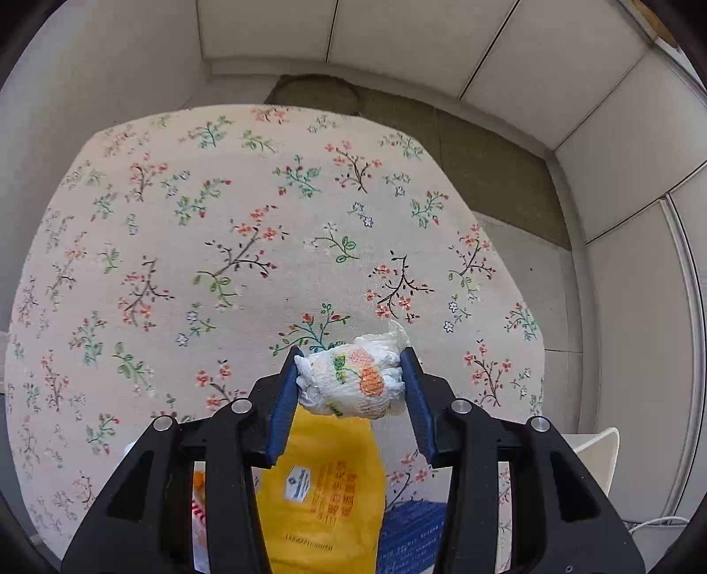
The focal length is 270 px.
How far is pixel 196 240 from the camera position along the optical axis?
7.12 inches

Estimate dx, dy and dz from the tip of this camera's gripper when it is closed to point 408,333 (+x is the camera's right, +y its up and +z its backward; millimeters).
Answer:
(41, 1, -69)

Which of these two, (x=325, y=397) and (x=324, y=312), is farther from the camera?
(x=324, y=312)

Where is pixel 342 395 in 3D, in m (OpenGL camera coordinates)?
(-0.004, -0.040, -0.097)

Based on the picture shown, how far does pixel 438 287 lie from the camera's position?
217mm

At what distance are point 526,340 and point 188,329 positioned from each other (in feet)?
0.960

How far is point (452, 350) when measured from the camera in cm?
20.1

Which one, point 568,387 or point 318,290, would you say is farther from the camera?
point 568,387

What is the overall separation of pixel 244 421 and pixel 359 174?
0.213 metres

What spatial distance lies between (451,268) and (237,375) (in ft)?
0.627

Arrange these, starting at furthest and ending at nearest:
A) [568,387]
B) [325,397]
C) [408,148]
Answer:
[568,387], [408,148], [325,397]

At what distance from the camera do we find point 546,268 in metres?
0.601

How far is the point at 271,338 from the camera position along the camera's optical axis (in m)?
0.179

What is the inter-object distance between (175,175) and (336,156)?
0.147 meters

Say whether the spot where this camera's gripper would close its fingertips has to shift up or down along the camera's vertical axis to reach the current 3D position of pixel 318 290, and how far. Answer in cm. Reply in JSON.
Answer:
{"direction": "up", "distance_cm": 3.4}

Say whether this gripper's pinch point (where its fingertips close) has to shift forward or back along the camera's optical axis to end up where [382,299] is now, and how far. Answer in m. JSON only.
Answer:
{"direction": "forward", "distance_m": 0.072}

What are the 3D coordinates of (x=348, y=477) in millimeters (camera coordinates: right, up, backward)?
(-2, -106, -126)

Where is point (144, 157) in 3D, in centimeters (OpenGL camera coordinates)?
(-20.7, 13.0, -18.8)

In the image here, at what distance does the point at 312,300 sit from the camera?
0.190 m

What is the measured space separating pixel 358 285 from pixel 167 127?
0.259 meters

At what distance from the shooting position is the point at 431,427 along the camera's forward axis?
70 millimetres

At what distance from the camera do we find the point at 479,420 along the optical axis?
6.8 centimetres

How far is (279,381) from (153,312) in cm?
14.3

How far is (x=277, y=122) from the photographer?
223 millimetres

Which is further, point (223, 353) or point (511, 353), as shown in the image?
point (511, 353)

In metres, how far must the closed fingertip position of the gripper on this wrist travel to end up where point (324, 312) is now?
0.065

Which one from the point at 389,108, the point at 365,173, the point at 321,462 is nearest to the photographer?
the point at 321,462
